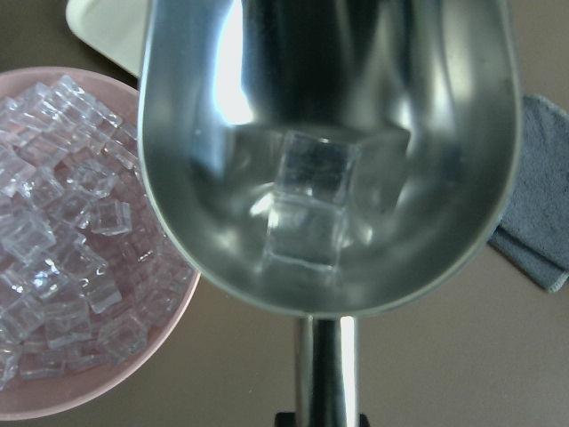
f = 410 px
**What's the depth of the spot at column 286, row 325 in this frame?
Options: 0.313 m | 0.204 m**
0.313 m

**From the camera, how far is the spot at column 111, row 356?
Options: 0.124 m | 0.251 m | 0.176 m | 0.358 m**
0.251 m

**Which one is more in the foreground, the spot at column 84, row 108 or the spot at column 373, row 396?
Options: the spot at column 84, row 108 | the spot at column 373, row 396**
the spot at column 84, row 108

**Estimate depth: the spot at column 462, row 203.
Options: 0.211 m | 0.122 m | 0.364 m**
0.122 m

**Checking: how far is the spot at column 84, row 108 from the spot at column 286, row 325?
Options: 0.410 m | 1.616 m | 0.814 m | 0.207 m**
0.207 m

